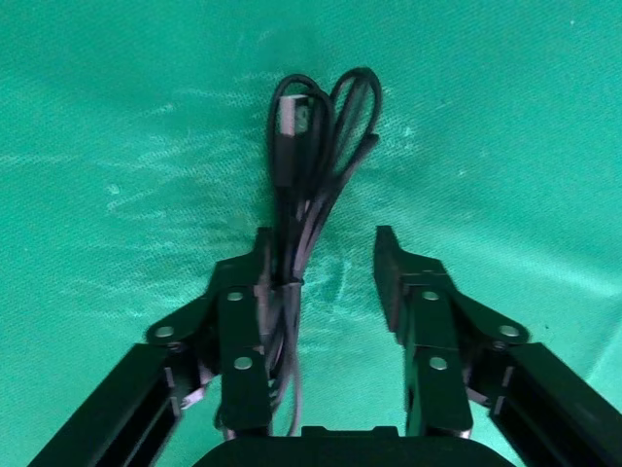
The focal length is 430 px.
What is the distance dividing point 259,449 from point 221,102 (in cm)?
11.8

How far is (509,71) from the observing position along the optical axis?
16.6 centimetres

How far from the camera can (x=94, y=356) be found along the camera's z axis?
0.17 m

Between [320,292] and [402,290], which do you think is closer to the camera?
[402,290]

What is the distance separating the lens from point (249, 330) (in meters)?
0.11

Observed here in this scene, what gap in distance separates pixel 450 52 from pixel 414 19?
18 mm

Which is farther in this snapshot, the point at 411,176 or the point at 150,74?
the point at 411,176

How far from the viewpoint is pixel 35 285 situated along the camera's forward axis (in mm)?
162

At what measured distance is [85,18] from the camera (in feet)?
0.45

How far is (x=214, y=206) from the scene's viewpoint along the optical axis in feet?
0.54

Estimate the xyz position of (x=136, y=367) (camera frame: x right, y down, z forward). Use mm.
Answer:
(-41, 32, 98)

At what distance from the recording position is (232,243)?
16.9cm

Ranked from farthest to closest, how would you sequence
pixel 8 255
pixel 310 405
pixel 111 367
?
pixel 310 405 > pixel 111 367 > pixel 8 255

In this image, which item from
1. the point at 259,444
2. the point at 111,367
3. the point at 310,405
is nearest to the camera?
the point at 259,444

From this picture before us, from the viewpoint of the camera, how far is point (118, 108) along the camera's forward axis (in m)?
0.15

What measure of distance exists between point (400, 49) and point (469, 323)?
0.330 ft

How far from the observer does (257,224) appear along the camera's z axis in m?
0.17

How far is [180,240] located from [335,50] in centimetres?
9.2

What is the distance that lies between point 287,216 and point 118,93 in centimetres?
7.4

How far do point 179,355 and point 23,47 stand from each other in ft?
0.38

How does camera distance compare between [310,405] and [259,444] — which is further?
[310,405]

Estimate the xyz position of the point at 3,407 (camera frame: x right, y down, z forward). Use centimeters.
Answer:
(-13.2, 7.4, 17.6)

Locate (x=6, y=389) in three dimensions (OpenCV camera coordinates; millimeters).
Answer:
(-129, 66, 173)
